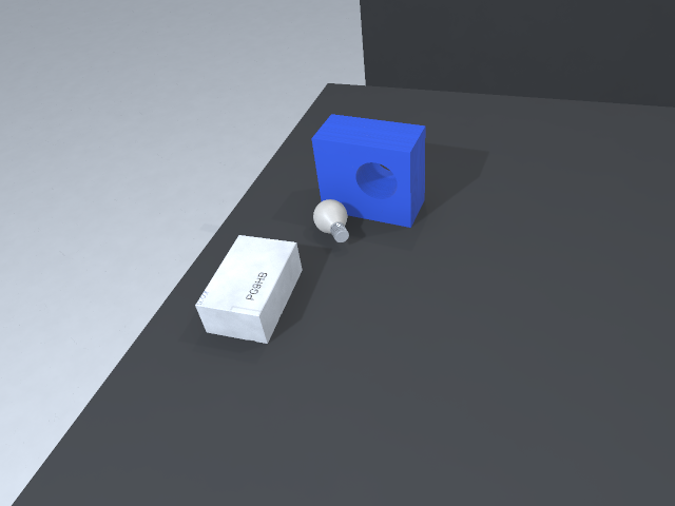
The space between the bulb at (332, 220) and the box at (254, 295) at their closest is 46 mm.
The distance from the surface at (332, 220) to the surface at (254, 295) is 138 mm.
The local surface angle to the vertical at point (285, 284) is 0 deg.
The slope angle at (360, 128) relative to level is 0 deg.
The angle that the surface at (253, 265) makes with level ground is 0 deg.
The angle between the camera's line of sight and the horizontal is 43 deg.
